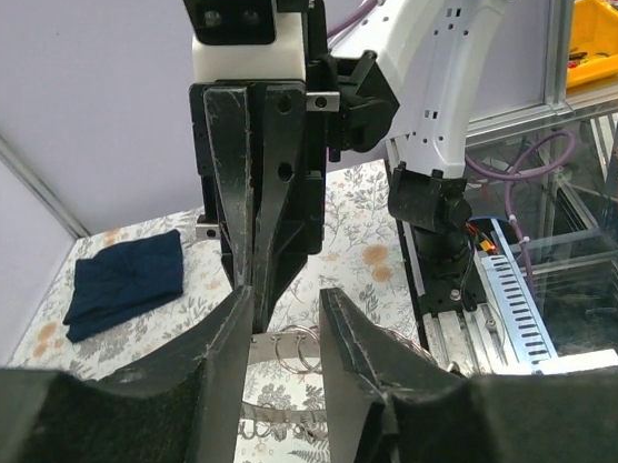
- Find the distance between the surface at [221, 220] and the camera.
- About 24.6cm.
